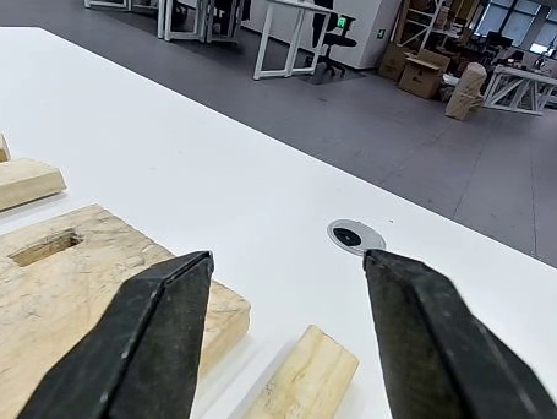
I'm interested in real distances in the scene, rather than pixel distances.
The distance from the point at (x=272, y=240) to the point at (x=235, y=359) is 12.3 cm.
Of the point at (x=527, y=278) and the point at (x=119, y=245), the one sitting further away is the point at (x=527, y=278).
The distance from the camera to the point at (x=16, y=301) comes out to 17.8 cm.
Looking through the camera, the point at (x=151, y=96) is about 53.6 cm away.
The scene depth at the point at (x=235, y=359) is 20.7 cm.
